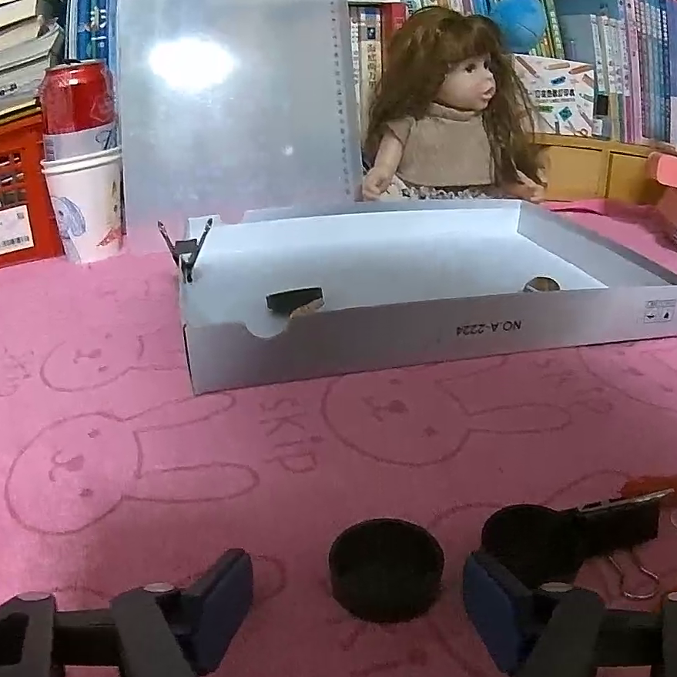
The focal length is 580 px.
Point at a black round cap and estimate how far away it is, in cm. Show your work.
Position in the image: (386, 569)
Endpoints: (329, 571), (442, 571)
Apparent size = 442 - 329 = 113 px
Real size ~ 3.2 cm
Depth = focal length * real size / apparent size = 580 * 3.2 / 113 = 16.4 cm
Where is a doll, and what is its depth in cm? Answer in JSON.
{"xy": [450, 138], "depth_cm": 49.6}
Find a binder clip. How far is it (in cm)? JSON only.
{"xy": [619, 519], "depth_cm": 17.3}
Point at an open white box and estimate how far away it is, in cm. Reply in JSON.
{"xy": [403, 338], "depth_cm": 27.0}
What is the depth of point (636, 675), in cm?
13.4
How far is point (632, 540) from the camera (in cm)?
17.7
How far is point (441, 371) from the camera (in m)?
0.277
